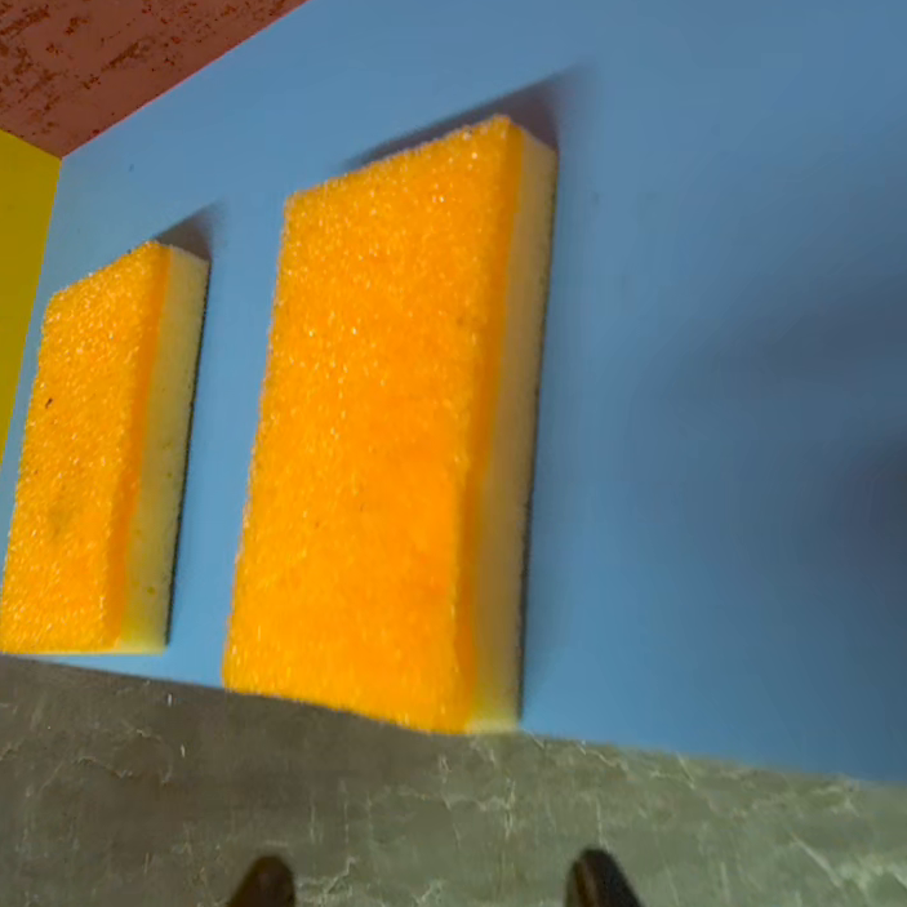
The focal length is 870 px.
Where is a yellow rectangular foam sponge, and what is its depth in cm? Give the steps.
Position in the image: (392, 458)
Opposite edges: (368, 714), (408, 151)
Size in pixels = sqrt((408 - 368)**2 + (714 - 151)**2) = 564 px
Physical size ~ 11.3 cm
Depth = focal length * physical size / size in pixels = 870 * 11.3 / 564 = 17.4 cm
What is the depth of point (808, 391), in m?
0.144
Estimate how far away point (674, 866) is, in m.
0.284
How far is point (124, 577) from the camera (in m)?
0.245
